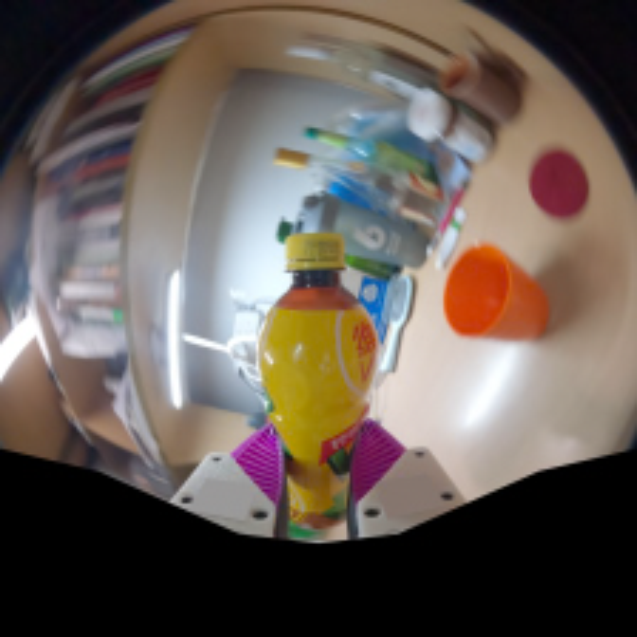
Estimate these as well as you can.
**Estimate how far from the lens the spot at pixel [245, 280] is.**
655 millimetres

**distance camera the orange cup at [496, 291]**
193 millimetres

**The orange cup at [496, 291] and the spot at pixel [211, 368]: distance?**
826 millimetres

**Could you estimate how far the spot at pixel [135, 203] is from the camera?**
246 millimetres

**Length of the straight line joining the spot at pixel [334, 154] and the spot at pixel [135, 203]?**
315 millimetres

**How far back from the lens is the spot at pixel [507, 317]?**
129 millimetres

